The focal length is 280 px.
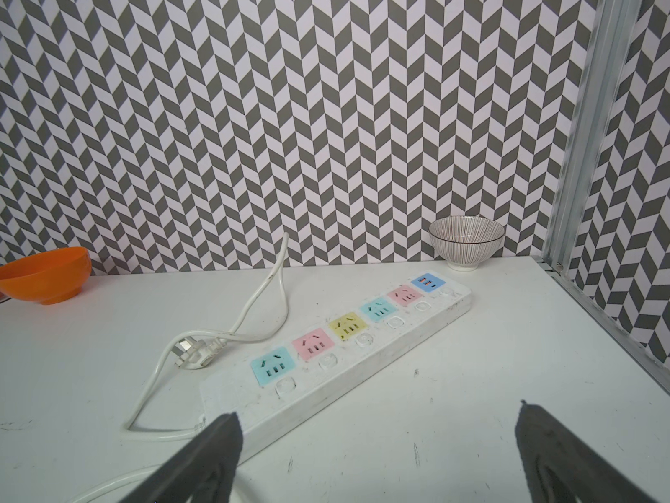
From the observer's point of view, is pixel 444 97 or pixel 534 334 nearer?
pixel 534 334

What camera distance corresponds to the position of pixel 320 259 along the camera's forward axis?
1.733ft

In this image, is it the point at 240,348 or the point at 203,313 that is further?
the point at 203,313

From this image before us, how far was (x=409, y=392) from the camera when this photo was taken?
0.880 feet

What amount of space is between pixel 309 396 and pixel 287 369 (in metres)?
0.036

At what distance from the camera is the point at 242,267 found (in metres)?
0.549

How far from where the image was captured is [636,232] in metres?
0.328

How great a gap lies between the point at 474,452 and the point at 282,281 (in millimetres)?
340

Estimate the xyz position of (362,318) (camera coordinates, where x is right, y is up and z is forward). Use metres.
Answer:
(0.034, -0.074, 0.328)

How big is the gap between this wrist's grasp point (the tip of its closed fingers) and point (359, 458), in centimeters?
16.1

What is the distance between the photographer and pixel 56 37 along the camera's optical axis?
0.427 metres

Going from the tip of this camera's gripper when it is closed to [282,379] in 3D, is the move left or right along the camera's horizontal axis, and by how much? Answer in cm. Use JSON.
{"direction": "left", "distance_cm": 5.8}

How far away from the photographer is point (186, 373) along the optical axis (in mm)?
319

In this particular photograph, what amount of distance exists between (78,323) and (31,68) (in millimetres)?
357

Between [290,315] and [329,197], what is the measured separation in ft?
0.637

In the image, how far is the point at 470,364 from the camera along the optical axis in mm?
292

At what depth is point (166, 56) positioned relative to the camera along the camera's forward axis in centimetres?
42.0

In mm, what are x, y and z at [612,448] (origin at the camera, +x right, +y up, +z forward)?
(221, -147, 207)

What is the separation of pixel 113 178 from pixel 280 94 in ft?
1.064

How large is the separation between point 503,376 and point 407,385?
3.93 inches

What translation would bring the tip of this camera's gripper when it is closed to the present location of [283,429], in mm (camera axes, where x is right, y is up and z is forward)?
(-53, -88, 146)

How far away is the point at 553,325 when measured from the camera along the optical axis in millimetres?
333

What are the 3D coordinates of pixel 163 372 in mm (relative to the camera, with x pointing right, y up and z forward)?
(-192, -127, 323)

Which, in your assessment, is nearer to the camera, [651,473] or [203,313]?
[651,473]

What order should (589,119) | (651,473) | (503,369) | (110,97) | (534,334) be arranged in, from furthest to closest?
(110,97) → (589,119) → (534,334) → (503,369) → (651,473)

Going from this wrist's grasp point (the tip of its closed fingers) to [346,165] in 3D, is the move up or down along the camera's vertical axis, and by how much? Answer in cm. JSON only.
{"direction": "up", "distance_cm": 18.2}

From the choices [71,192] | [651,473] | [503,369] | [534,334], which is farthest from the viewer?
[71,192]
